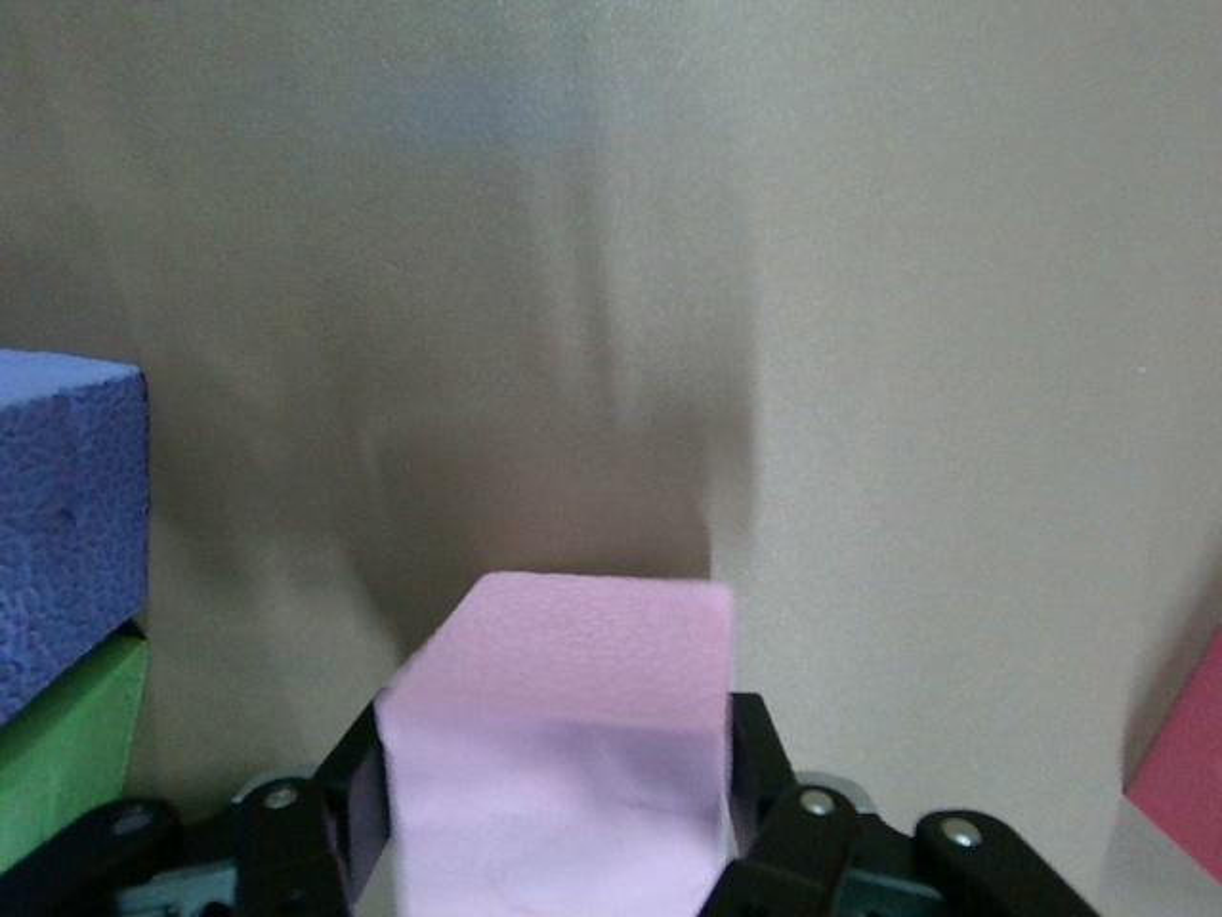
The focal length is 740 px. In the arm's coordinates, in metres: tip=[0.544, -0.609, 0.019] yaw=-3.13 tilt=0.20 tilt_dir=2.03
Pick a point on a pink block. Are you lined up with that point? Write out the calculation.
Pink block: at (564, 736)
Spot straight below the gripper: (570, 746)
Gap right in the image ≈ -0.001 m
Gap up in the image ≈ 0.029 m
Image right, in the arm's axes = (cos(yaw), sin(yaw)) = (cos(-3.13), sin(-3.13)) = (-1.000, -0.012)
Image up, in the arm's axes = (-sin(yaw), cos(yaw)) = (0.012, -1.000)
Move = gap right * image right + gap up * image up = -0.001 * (-1.000, -0.012) + 0.029 * (0.012, -1.000) = (0.001, -0.029) m
New position = tip + move = (0.544, -0.609) + (0.001, -0.029) = (0.545, -0.638) m
Distance to move = sqrt(0.001^2 + (-0.029)^2) = 0.029 m
Lined up (within 0.02 m)? 0.029 >= 0.02, so no
